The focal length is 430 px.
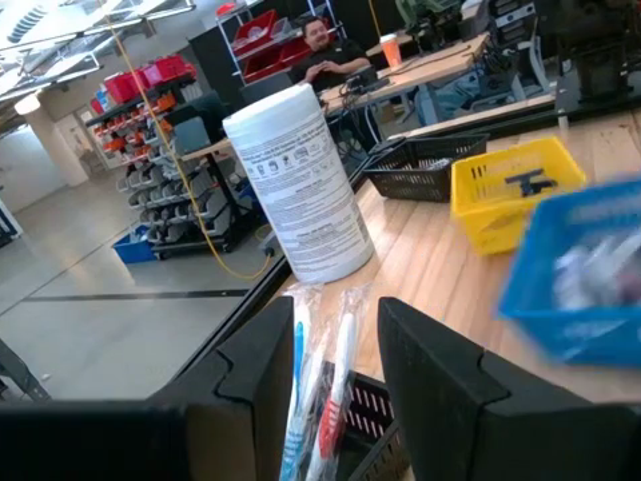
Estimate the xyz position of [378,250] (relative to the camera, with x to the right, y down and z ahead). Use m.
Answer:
(0.071, 0.012, 0.538)

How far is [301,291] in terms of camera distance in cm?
51.7

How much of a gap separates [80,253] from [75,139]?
1.371 metres

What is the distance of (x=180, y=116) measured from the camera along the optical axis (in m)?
2.625

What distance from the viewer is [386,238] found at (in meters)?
0.556

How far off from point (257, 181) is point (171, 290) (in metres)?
2.610

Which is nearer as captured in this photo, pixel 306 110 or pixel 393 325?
pixel 393 325

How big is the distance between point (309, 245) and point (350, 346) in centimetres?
21.3

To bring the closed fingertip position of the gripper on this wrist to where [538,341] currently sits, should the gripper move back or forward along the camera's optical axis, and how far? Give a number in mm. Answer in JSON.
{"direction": "forward", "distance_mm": 182}

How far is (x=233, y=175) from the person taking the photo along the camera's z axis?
131.16 inches

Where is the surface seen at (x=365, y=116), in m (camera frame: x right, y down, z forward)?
(0.230, -0.644, 2.273)

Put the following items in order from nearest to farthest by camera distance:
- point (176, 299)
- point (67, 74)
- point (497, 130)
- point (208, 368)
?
point (208, 368)
point (497, 130)
point (176, 299)
point (67, 74)

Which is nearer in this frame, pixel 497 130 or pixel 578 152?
pixel 578 152

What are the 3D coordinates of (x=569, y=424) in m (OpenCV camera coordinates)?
(0.024, 0.018, 0.043)

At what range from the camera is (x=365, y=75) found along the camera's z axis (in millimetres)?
2205

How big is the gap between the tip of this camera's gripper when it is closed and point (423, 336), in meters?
0.032

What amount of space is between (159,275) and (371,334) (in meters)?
3.074

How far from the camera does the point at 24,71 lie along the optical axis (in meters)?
4.289

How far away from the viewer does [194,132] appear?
2595 mm

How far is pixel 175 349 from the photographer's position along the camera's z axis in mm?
2169

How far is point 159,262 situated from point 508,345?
11.403ft

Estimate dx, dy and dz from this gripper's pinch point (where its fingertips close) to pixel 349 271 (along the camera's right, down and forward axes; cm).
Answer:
(2.8, 1.7, 39.7)

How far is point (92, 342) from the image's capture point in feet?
8.518

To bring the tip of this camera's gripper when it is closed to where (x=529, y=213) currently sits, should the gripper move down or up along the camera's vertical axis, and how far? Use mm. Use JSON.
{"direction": "up", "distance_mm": 44}

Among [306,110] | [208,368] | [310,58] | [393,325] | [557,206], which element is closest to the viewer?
[208,368]

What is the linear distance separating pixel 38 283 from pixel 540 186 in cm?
464.9

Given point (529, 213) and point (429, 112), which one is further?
point (429, 112)
